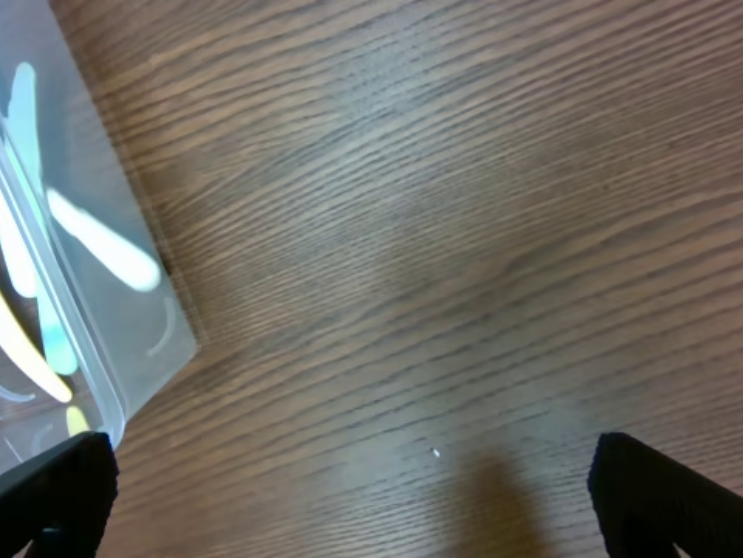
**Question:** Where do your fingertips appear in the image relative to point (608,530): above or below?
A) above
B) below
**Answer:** A)

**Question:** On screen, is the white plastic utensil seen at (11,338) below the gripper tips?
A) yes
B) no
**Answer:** B)

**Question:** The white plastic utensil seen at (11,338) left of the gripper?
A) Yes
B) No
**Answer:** A)

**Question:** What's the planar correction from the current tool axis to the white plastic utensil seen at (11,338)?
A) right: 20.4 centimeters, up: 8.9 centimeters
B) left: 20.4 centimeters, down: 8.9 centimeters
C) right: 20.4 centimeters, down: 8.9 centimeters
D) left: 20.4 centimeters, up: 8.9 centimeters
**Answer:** B)

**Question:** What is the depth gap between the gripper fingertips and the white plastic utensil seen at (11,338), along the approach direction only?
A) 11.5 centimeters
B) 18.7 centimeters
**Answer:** B)

